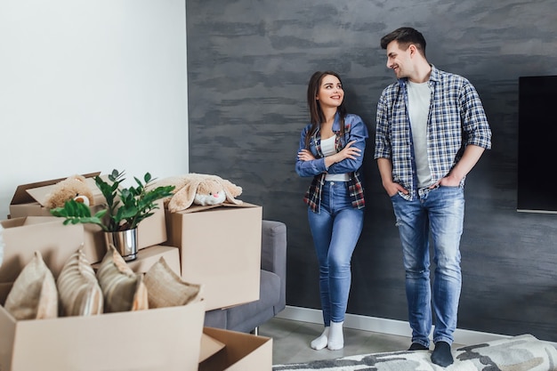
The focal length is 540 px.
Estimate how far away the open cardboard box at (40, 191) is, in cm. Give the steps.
Edge pixels: (9, 206), (99, 190)
True span: about 37.2 cm
Apparent span = sqrt((99 - 9)^2 + (206 - 190)^2) = 91 px
Distance from the camera = focal length * true span / apparent span = 540 * 37.2 / 91 = 220.7 cm
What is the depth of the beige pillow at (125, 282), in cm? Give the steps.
Edge pixels: (111, 245), (127, 311)
True span: about 15.3 cm
Apparent span = sqrt((127 - 111)^2 + (311 - 245)^2) = 68 px
Distance from the camera = focal length * true span / apparent span = 540 * 15.3 / 68 = 121.5 cm
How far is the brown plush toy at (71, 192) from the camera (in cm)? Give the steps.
Edge pixels: (44, 203), (93, 199)
True span: about 18.6 cm
Apparent span = sqrt((93 - 44)^2 + (203 - 199)^2) = 49 px
Distance from the camera = focal length * true span / apparent span = 540 * 18.6 / 49 = 205.0 cm
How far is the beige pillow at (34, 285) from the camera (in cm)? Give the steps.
Edge pixels: (36, 251), (36, 319)
True span: about 15.6 cm
Apparent span = 319 - 251 = 68 px
Distance from the camera = focal length * true span / apparent span = 540 * 15.6 / 68 = 123.9 cm
